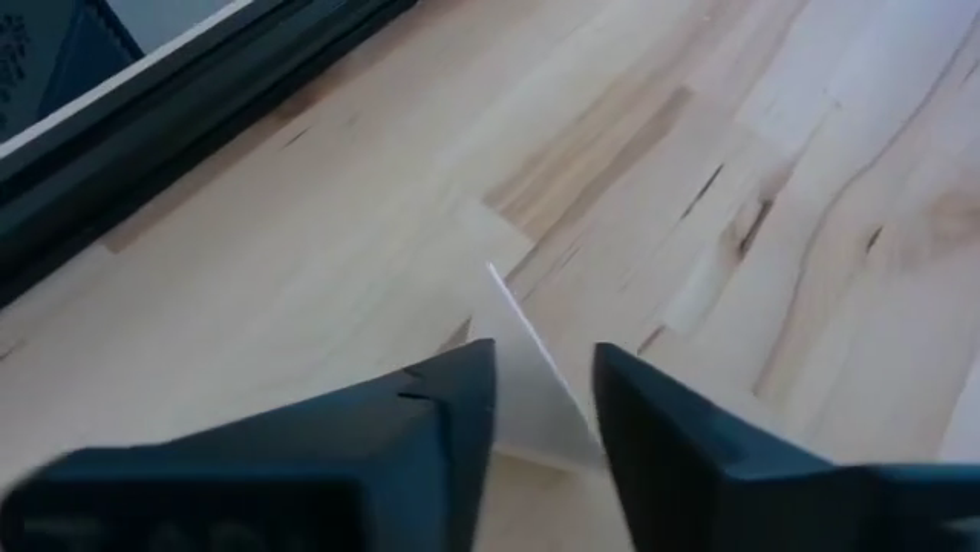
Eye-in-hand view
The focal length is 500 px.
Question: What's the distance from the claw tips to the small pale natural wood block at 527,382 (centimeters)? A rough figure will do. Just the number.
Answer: 3

